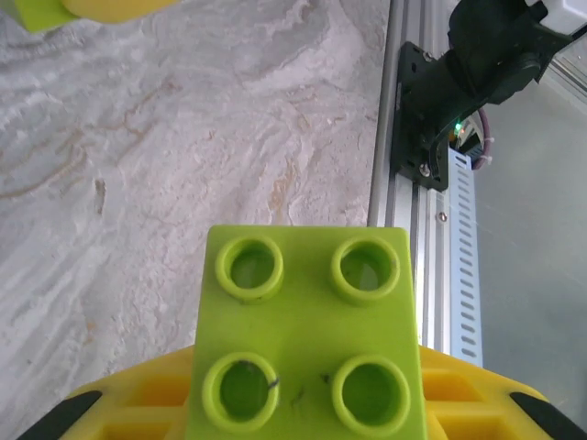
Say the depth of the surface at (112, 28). about 26.5 cm
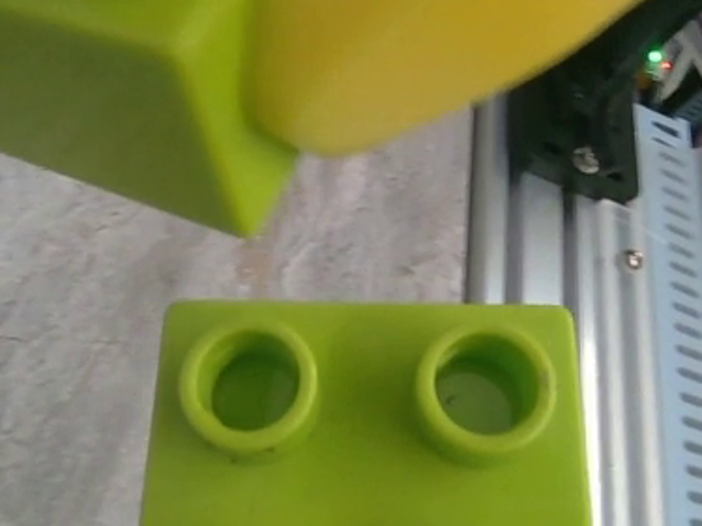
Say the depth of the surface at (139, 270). about 23.6 cm
